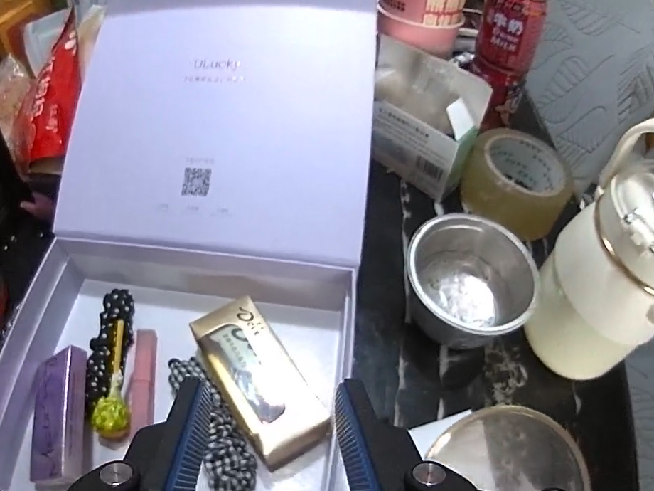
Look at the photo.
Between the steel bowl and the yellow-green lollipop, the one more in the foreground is the yellow-green lollipop.
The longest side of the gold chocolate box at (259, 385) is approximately 4 inches.
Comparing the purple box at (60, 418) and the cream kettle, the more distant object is the purple box.
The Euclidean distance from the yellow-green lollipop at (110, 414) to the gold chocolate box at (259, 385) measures 4 inches.
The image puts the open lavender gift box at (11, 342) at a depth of 10 inches.
